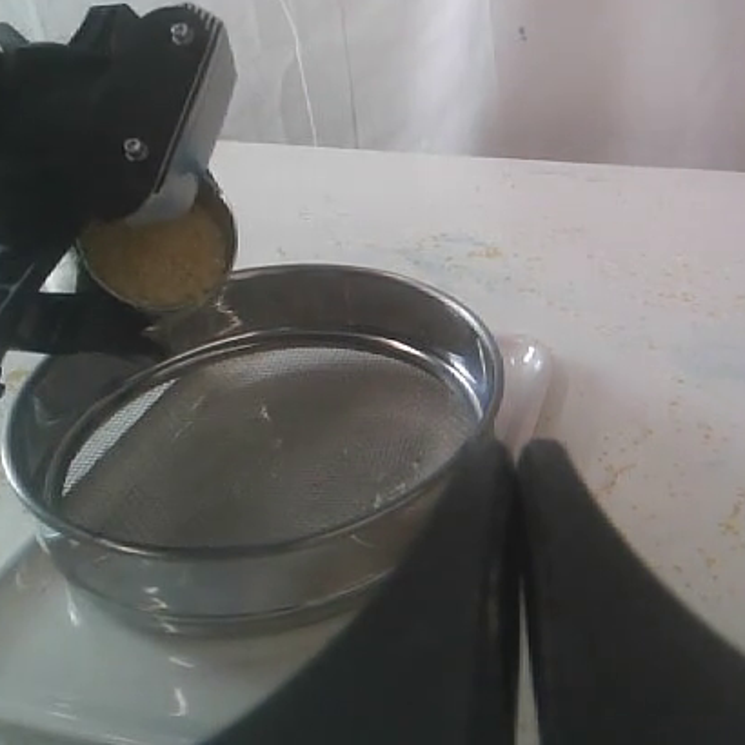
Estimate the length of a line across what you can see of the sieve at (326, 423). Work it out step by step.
Real size: about 19.5 cm
Opposite edges: (47, 550), (495, 347)
Size in the image = sqrt((495 - 47)^2 + (550 - 347)^2) = 492 px
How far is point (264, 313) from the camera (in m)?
0.480
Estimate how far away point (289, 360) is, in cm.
48.7
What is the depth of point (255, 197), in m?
0.722
